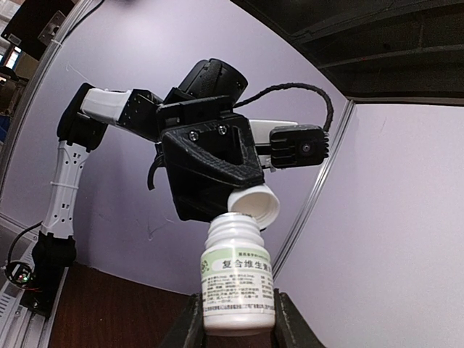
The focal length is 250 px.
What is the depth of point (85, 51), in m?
0.535
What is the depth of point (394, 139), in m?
0.737
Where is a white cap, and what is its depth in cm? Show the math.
Location: (257, 201)
Edge pixels: (234, 190), (277, 214)
Size in pixels = sqrt((277 - 234)^2 + (214 - 190)^2) = 49 px
Real size ≈ 2.6 cm
Depth = focal length * real size / size in pixels = 250 * 2.6 / 49 = 13.3 cm
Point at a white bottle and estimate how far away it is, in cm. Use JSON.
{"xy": [237, 286], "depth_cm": 7.7}
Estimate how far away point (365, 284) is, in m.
0.616
